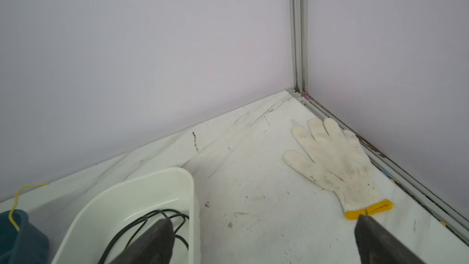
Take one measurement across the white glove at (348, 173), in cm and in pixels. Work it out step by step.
True span ≈ 22.6 cm
Opposite edges: (292, 123), (388, 209)
Span in pixels = √((388 − 292)² + (209 − 123)²) = 129 px
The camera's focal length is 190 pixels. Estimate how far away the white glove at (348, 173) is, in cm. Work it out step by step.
Depth = focal length × true span ÷ span in pixels = 190 × 22.6 ÷ 129 = 33.3 cm
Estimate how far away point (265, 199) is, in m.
0.315
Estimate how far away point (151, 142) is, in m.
0.499
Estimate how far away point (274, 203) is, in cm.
30.8
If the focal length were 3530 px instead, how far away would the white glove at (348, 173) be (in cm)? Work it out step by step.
Depth = focal length × true span ÷ span in pixels = 3530 × 22.6 ÷ 129 = 618.4 cm
